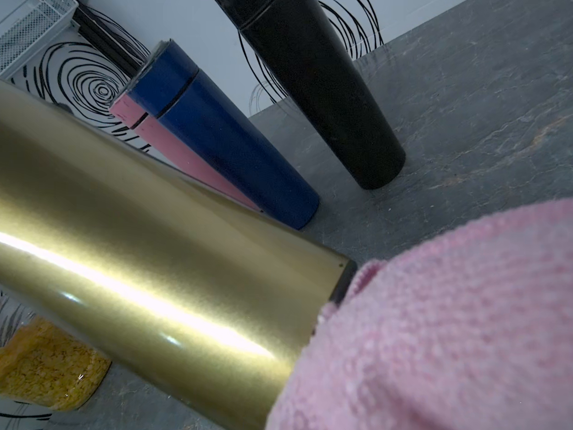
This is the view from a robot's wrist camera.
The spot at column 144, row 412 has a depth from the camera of 42.3cm.
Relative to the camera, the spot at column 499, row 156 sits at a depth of 25.3cm.
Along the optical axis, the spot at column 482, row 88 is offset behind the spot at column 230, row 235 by 21.5cm.
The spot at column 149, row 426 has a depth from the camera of 39.8cm.
